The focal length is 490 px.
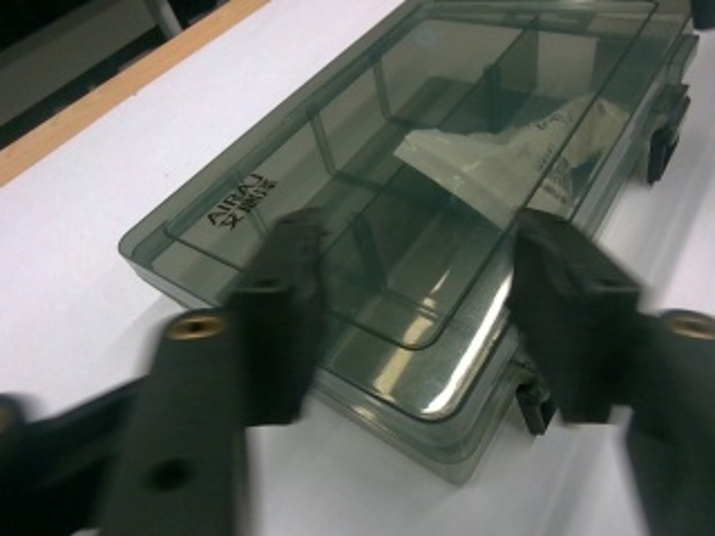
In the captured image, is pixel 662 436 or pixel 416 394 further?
pixel 416 394

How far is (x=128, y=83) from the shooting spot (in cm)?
41.8

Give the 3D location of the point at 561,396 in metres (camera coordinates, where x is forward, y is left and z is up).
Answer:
(0.083, -0.036, -0.023)

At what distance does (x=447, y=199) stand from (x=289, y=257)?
0.425 ft

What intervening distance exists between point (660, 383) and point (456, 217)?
142 mm

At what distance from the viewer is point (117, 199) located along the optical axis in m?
0.27

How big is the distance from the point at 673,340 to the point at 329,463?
11.1cm

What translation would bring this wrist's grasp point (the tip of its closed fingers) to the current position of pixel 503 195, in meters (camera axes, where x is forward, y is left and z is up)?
(0.048, -0.032, 0.031)

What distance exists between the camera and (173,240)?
17.0cm

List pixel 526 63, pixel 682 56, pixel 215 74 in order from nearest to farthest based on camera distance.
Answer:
1. pixel 682 56
2. pixel 526 63
3. pixel 215 74

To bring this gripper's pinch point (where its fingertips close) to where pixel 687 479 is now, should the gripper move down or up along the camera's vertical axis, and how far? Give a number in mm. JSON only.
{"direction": "down", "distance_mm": 20}

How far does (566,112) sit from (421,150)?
57 mm

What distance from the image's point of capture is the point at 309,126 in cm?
21.8

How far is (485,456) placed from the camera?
141 millimetres

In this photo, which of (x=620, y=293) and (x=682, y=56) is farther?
(x=682, y=56)

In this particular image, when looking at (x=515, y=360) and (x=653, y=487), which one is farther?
(x=515, y=360)

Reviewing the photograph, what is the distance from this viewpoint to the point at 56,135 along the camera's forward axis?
1.264 feet

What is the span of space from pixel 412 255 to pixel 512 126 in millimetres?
89

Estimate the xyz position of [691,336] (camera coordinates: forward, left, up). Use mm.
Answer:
(70, -51, -10)

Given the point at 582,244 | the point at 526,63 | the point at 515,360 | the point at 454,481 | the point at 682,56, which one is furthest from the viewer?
the point at 526,63

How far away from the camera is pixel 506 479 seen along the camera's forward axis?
0.14m

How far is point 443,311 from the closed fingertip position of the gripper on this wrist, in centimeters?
6.7

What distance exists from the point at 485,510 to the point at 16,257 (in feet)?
0.84

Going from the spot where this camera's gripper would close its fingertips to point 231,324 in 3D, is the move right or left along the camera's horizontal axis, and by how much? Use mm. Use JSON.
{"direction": "left", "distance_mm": 37}

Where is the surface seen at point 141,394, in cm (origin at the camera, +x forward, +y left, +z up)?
(6.5, 2.8, -1.7)

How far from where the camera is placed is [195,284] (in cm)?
14.7

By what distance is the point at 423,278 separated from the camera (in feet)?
0.61
